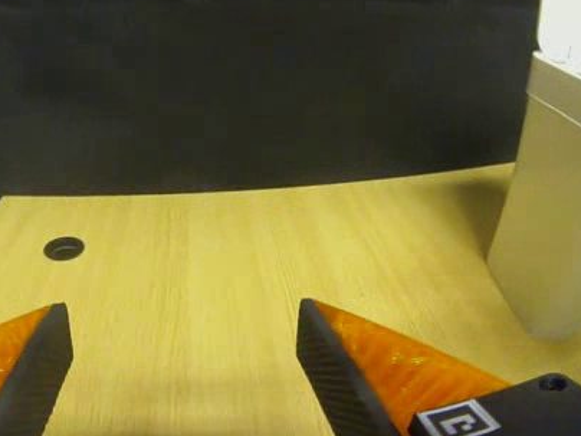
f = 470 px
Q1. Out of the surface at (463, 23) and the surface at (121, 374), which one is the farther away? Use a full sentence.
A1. As for the surface at (463, 23) and the surface at (121, 374), the farther away is the surface at (463, 23).

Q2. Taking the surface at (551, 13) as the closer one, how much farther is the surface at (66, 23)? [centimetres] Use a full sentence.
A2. Subtracting the depth of the surface at (551, 13) from that of the surface at (66, 23) gives 7.3 centimeters.

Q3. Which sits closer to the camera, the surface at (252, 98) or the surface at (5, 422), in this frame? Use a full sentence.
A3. Out of the surface at (252, 98) and the surface at (5, 422), closest to the camera is the surface at (5, 422).

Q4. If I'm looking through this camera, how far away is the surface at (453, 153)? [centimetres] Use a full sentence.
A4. From where the picture was taken, the surface at (453, 153) is about 72.2 centimeters away.

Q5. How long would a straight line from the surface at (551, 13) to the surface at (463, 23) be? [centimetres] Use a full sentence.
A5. The actual distance between the surface at (551, 13) and the surface at (463, 23) is close to 19.5 centimeters.

